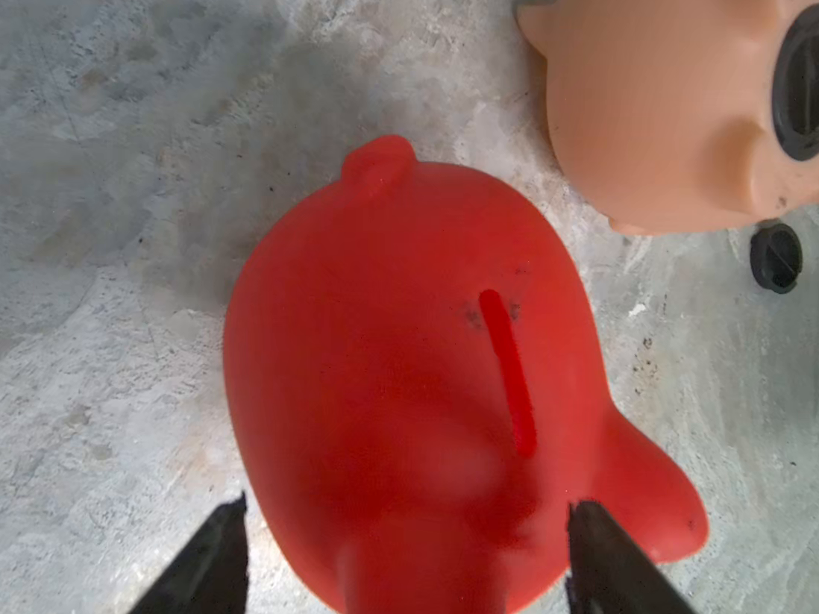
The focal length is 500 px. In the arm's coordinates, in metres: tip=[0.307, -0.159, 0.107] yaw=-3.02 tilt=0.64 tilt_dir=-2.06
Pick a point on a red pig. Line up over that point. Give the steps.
Red pig: at (399, 358)
Where the gripper would land: (405, 520)
Gap right in the picture ≈ 0.001 m
Gap up in the picture ≈ 0.027 m
Picture right, in the arm's axes = (cos(yaw), sin(yaw)) = (cos(-3.02), sin(-3.02)) = (-0.993, -0.121)
Picture up, in the arm's axes = (-sin(yaw), cos(yaw)) = (0.121, -0.993)
Move = gap right × picture right + gap up × picture up = 0.001 × (-0.993, -0.121) + 0.027 × (0.121, -0.993) = (0.002, -0.027) m
Goal = tip + move = (0.307, -0.159) + (0.002, -0.027) = (0.309, -0.186) m
Distance to move = √(0.002² + (-0.027)²) = 0.027 m
Lined up before the move (within 0.02 m)? 0.027 ≥ 0.02, so no
